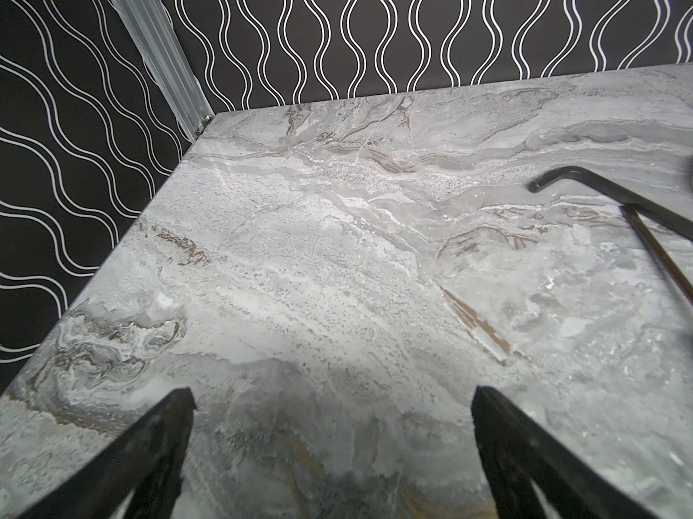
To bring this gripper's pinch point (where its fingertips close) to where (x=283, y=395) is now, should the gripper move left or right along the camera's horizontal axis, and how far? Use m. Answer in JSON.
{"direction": "left", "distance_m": 0.030}

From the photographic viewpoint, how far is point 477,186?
0.238 meters

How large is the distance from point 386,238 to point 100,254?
31.1cm

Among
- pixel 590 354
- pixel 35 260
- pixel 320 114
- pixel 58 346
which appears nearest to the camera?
pixel 590 354

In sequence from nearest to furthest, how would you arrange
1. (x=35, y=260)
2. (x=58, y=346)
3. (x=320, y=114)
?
(x=58, y=346)
(x=35, y=260)
(x=320, y=114)

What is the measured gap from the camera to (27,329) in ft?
0.803

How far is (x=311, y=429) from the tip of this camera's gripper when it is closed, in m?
0.065

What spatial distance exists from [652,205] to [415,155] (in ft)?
0.548

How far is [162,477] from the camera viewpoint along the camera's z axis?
0.083 m

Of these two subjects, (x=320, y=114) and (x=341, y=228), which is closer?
(x=341, y=228)

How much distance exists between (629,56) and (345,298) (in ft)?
1.449

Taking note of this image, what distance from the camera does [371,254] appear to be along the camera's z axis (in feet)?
0.694

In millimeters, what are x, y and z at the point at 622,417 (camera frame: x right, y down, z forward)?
(122, 65, 138)

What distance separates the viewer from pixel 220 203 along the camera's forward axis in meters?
0.274

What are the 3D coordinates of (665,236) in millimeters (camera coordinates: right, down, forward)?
(197, -13, 187)

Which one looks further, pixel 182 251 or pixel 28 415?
pixel 182 251

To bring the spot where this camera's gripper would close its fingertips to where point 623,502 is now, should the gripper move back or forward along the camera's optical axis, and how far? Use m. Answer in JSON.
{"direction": "back", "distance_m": 0.038}

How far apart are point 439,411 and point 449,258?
9.1 centimetres

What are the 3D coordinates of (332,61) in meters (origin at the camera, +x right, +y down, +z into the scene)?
(-0.019, -0.248, 0.375)

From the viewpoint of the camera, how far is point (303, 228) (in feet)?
0.780

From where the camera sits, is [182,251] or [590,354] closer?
[590,354]

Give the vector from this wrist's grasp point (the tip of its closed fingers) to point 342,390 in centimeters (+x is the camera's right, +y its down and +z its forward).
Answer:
(0.2, 2.0, 6.3)

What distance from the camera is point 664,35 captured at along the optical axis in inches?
12.90

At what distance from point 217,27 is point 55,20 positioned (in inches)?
6.53

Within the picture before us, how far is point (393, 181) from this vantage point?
10.10 inches

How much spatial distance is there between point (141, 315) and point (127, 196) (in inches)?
8.08

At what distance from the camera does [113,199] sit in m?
0.319
